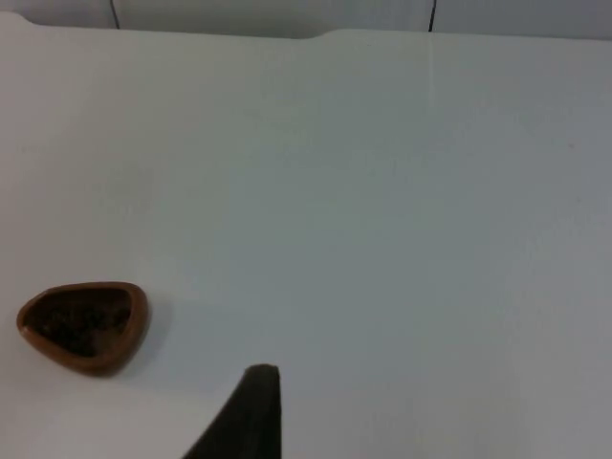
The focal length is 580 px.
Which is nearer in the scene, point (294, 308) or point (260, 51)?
point (294, 308)

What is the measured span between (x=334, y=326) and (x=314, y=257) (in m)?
0.070

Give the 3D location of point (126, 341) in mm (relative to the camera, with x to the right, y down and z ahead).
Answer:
(-128, 69, 420)

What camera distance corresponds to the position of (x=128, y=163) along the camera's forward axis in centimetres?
57.1

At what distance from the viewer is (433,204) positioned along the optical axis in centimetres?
53.2

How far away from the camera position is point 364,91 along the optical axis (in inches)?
25.39

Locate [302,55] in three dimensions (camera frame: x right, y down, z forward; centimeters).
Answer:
(-0.3, -22.5, 69.3)

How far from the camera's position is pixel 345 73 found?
2.192ft

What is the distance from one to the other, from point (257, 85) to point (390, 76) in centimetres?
15.0

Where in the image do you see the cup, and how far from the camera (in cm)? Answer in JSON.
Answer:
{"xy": [84, 326], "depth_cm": 44.4}

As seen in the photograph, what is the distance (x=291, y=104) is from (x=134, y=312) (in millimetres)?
303

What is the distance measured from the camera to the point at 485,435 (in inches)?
15.44

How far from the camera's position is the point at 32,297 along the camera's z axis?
470mm

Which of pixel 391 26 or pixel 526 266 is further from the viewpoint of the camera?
pixel 391 26

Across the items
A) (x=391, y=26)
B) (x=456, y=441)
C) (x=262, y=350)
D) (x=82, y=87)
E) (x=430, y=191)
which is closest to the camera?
(x=456, y=441)

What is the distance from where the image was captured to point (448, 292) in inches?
18.43

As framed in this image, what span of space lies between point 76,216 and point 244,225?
151 mm

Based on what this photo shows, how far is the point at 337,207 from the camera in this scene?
0.531 m
